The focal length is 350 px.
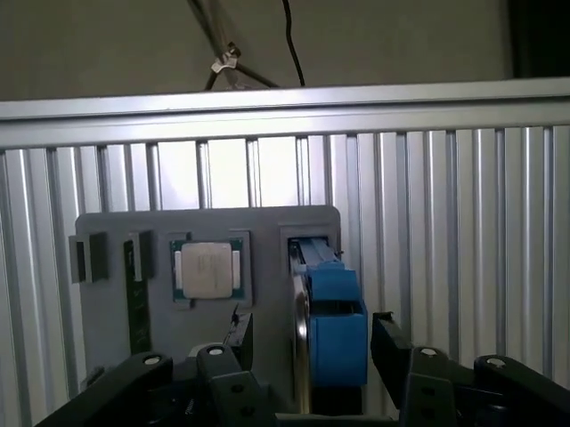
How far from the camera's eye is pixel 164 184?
0.276 meters

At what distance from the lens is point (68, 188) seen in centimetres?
27.5

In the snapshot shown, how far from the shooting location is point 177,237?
0.264m

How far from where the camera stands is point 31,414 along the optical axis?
285 mm

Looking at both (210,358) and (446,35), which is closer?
(210,358)

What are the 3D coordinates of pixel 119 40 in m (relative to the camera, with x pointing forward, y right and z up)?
(1.045, -0.505, 0.530)

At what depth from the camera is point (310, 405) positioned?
0.416 feet

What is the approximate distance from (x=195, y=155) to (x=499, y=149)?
24.5 cm

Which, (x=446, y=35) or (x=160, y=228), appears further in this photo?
(x=446, y=35)

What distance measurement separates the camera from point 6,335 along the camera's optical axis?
28.1 centimetres

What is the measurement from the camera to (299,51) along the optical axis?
1.052m

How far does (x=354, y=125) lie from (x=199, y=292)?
17.6 cm

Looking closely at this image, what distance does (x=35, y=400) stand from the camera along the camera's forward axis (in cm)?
28.5

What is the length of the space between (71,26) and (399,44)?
997 millimetres

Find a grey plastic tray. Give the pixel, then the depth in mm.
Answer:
[105,323], 275 mm

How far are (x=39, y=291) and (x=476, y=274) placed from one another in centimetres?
35.7

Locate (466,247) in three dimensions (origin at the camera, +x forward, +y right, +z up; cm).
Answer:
(28.4, 14.7, -2.6)

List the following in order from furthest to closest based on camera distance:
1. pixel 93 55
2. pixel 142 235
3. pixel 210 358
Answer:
pixel 93 55 → pixel 142 235 → pixel 210 358
